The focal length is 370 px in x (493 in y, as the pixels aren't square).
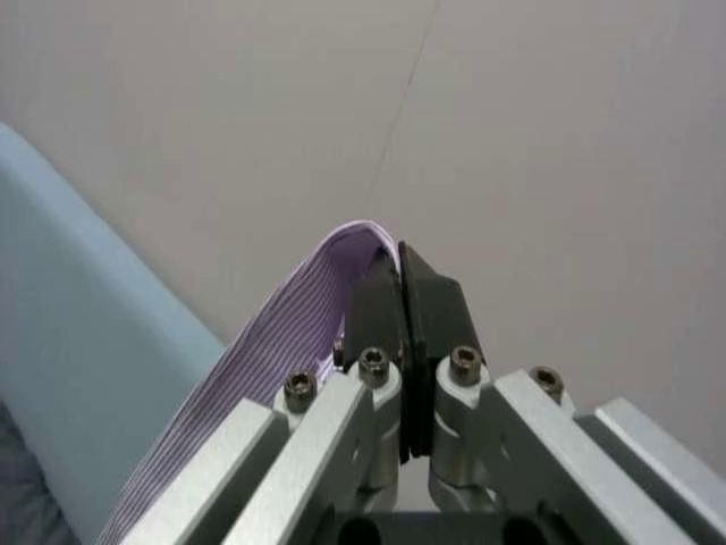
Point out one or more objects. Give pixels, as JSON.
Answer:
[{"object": "striped cloth", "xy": [284, 329]}]

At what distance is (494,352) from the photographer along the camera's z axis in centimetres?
52.3
